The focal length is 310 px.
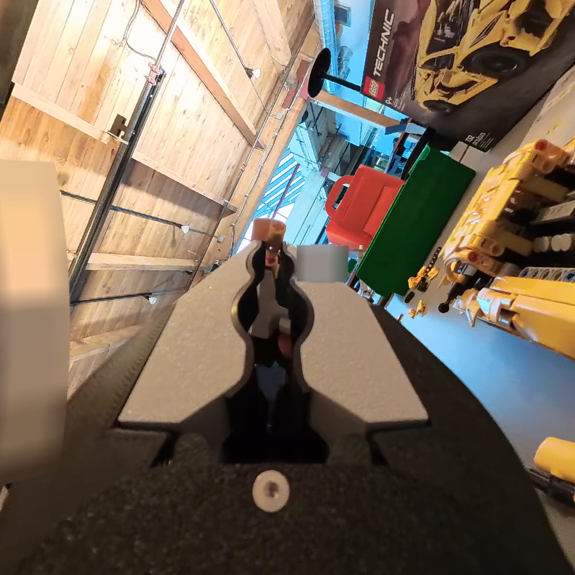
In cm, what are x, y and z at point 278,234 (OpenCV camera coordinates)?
(-0.5, -2.5, 14.2)

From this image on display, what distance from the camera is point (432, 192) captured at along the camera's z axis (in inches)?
23.02

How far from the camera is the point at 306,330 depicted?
0.305ft

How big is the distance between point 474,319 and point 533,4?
0.39 m

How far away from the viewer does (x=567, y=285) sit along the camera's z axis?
4.60 inches

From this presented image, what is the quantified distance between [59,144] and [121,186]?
0.86 metres

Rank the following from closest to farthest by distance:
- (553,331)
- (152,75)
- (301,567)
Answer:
(301,567) < (553,331) < (152,75)

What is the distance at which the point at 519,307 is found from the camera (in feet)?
0.45

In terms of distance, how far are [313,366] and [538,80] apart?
0.54m

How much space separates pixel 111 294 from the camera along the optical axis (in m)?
4.08

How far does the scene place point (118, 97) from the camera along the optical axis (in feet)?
8.96

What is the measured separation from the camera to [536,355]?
189mm

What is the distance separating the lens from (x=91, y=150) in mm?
2779

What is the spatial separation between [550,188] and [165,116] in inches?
159.03

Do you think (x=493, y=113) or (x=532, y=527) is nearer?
(x=532, y=527)

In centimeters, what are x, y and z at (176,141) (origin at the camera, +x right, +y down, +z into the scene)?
(-140.4, -182.7, 372.7)

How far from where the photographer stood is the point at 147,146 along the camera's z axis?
3352 millimetres

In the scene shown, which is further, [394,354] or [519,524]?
[394,354]

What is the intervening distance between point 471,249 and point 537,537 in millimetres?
152

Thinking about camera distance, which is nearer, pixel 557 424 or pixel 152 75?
pixel 557 424

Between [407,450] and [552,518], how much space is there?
127mm

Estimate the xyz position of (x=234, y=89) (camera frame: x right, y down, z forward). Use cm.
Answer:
(-76.4, -278.2, 419.9)

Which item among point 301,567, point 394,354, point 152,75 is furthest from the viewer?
point 152,75
